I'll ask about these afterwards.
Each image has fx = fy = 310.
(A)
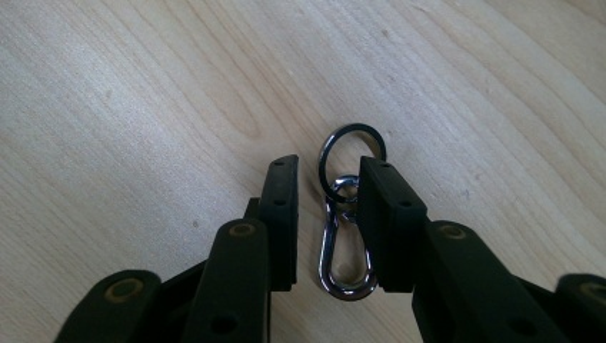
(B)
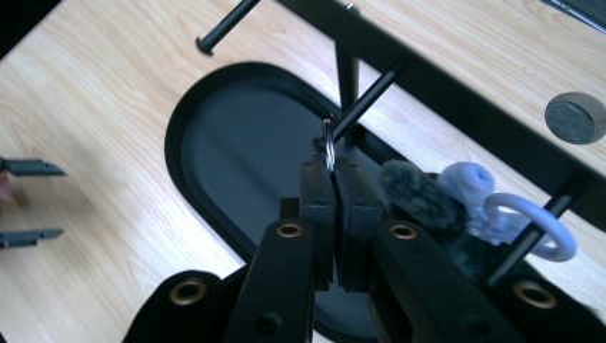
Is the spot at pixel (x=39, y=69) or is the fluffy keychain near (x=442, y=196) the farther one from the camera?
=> spot at pixel (x=39, y=69)
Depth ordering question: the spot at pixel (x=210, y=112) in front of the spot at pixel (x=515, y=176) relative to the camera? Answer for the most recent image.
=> no
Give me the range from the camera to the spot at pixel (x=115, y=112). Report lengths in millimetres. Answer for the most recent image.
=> 347
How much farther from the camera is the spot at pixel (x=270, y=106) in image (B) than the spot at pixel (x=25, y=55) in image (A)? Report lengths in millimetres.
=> 211
